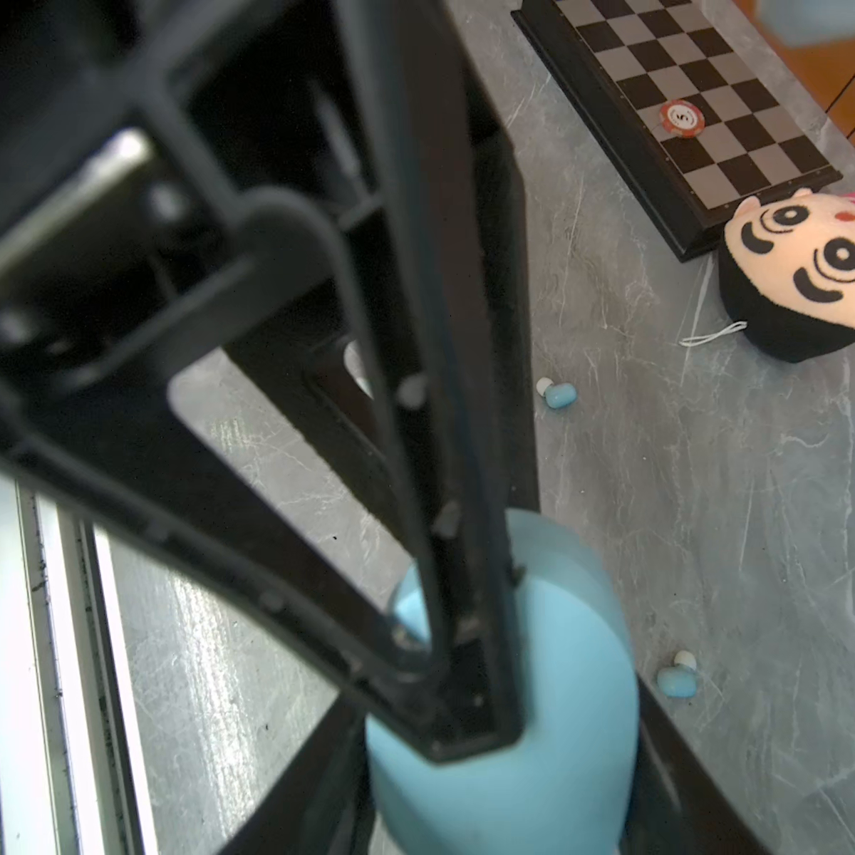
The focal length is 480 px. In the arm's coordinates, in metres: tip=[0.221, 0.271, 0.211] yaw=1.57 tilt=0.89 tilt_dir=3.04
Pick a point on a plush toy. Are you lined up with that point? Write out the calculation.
Plush toy: at (819, 272)
Where the gripper would land if lowered vertically: (490, 687)
Offset right in the picture ≈ 0.228 m
Offset up in the picture ≈ 0.208 m
Picture right, in the arm's axes = (cos(yaw), sin(yaw)) = (cos(1.57), sin(1.57)) = (0.001, 1.000)
Picture up, in the arm's axes = (-sin(yaw), cos(yaw)) = (-1.000, 0.001)
Move = offset right × picture right + offset up × picture up = 0.228 × (0.001, 1.000) + 0.208 × (-1.000, 0.001) = (-0.208, 0.228) m
Target = tip + move = (0.221, 0.271) + (-0.208, 0.228) = (0.013, 0.499) m
Length of the move = √((-0.208)² + 0.228²) = 0.309 m
Lined up (within 0.02 m)? 0.309 ≥ 0.02, so no
